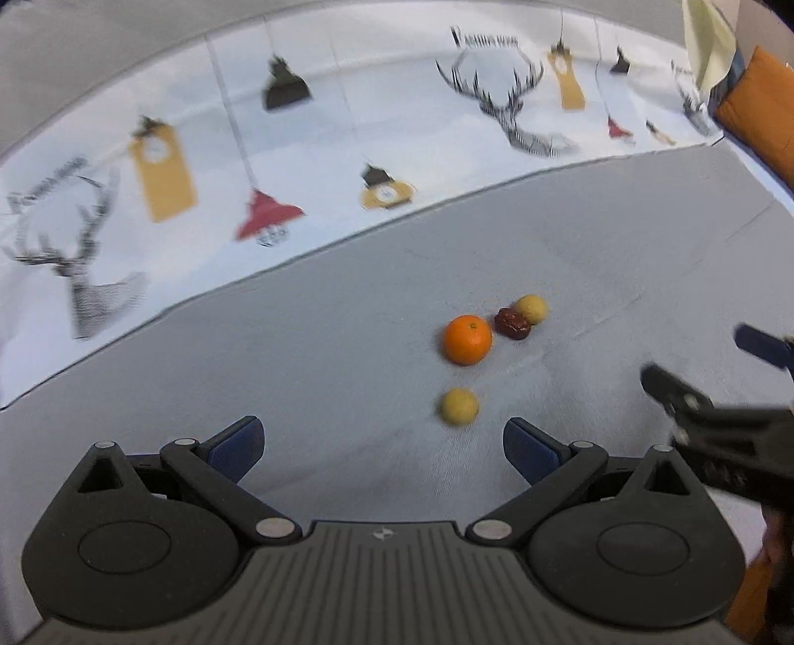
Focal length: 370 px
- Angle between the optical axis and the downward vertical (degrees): 34
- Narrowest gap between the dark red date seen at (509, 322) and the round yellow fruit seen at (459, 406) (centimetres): 6.6
